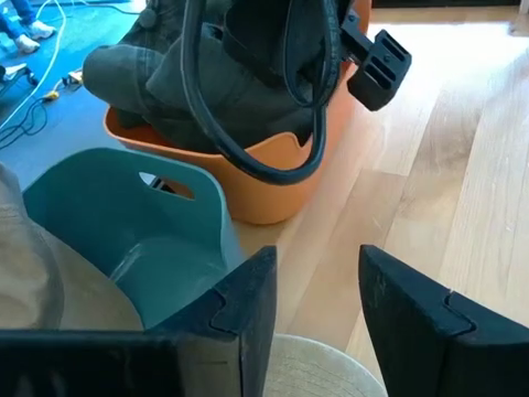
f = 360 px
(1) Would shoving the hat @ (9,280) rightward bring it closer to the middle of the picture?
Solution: Yes.
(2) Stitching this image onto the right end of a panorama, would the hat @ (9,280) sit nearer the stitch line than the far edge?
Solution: Yes.
